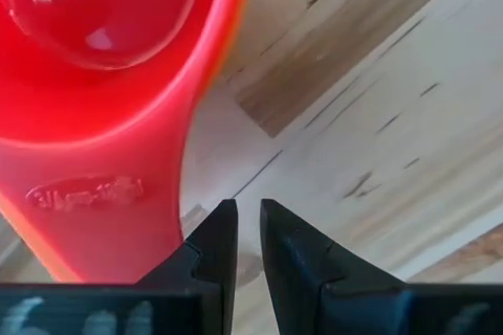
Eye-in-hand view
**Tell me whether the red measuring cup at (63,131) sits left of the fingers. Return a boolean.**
True

